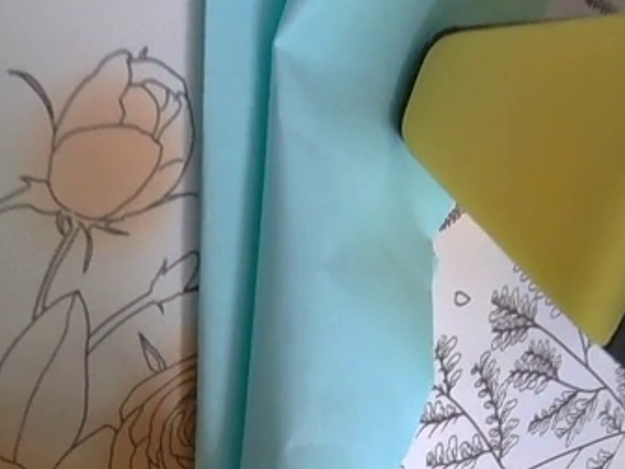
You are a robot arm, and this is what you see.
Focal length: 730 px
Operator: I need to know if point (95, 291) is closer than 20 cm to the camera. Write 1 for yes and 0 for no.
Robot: 1
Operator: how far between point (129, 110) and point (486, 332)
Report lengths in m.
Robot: distance from point (129, 110) to point (486, 332) is roughly 0.079 m
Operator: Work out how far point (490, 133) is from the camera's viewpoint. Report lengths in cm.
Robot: The estimated depth of point (490, 133) from the camera is 8.8 cm.
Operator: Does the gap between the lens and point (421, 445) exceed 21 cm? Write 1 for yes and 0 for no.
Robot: 0
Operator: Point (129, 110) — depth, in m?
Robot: The estimated depth of point (129, 110) from the camera is 0.078 m.
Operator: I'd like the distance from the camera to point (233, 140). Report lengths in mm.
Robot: Point (233, 140) is at a depth of 86 mm.
